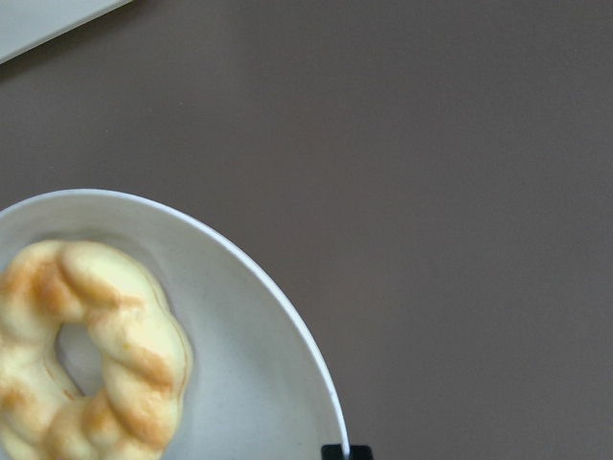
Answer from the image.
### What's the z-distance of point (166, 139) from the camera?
Around 12.8 inches

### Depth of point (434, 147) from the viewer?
Around 10.5 inches

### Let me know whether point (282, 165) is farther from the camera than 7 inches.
Yes

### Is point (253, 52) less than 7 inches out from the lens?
No

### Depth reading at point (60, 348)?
Around 7.5 inches

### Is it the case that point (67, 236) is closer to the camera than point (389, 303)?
Yes

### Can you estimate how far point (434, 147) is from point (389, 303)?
Around 4.0 inches

